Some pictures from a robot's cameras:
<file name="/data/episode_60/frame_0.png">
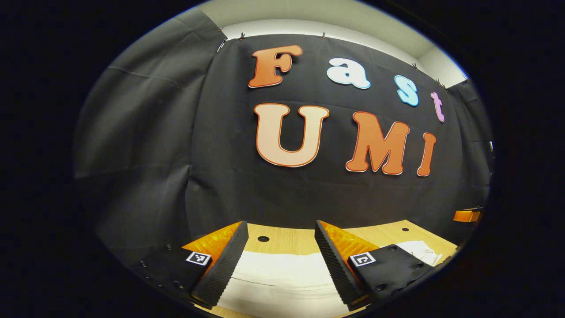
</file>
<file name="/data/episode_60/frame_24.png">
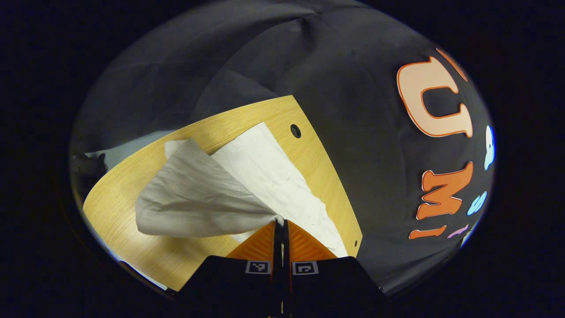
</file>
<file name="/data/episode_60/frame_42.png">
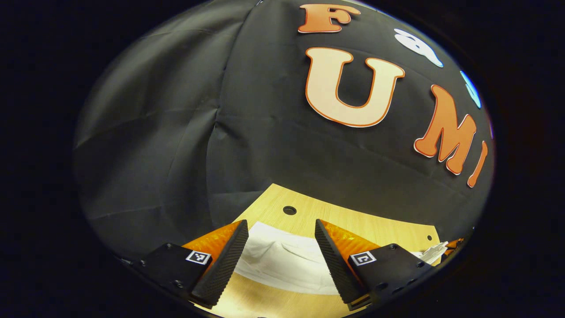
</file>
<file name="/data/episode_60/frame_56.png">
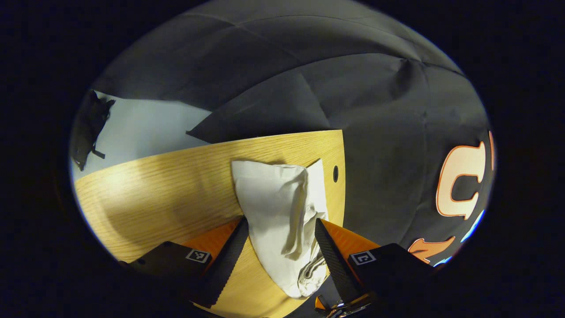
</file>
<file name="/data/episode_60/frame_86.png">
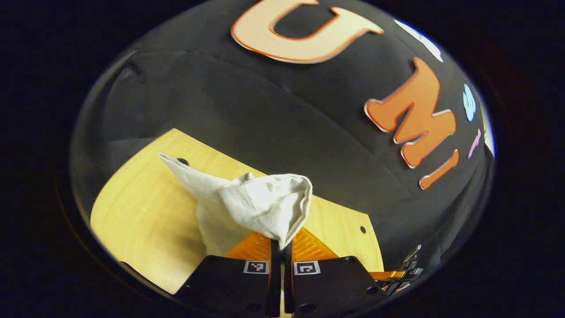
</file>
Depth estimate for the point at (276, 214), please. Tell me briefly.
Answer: Estimated at 4.6in.
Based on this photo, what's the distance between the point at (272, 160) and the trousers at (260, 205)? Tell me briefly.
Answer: Around 12.2in, point to point.
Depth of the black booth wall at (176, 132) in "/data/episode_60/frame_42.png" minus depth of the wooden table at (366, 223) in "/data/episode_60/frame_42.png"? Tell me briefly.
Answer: Approximately -5.0in.
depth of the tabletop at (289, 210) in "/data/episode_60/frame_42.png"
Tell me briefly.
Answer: Approximately 21.2in.
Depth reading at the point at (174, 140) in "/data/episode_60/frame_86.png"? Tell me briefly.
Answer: Looks like 16.1in.
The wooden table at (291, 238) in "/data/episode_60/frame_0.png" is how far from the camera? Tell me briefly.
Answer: Around 22.3in.
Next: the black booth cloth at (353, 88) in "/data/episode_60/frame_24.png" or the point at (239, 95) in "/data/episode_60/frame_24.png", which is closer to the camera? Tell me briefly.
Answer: The black booth cloth at (353, 88) in "/data/episode_60/frame_24.png" is closer.
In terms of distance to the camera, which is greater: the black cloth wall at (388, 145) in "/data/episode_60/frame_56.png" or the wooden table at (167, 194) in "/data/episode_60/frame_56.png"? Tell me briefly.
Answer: The black cloth wall.
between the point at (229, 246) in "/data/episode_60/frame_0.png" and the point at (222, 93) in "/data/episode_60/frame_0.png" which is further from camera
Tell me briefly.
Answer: The point at (222, 93) in "/data/episode_60/frame_0.png" lies farther out.
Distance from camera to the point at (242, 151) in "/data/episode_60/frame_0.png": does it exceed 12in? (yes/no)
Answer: yes
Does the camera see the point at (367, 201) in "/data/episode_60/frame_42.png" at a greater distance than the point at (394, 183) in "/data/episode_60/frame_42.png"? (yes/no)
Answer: yes
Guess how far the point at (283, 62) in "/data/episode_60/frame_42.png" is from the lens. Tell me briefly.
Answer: Roughly 15.5in from the viewpoint.
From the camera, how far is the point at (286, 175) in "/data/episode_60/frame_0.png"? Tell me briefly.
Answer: Roughly 24.9in.
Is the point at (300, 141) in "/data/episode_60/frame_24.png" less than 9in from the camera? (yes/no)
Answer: no
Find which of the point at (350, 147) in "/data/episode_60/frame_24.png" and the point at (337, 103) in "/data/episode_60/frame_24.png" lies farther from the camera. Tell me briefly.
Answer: Probably the point at (350, 147) in "/data/episode_60/frame_24.png".
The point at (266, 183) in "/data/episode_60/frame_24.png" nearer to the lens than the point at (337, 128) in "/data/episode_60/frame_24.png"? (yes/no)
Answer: yes
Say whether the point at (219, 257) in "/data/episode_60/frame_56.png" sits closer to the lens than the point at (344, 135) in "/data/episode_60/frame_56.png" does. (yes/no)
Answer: yes
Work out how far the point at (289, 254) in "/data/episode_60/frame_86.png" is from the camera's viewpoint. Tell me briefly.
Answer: The point at (289, 254) in "/data/episode_60/frame_86.png" sits about 3.1in away.
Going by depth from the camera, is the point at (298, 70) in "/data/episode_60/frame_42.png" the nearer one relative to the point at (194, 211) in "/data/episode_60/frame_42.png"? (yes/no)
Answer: yes
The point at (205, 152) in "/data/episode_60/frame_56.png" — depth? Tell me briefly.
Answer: 4.6in or so.
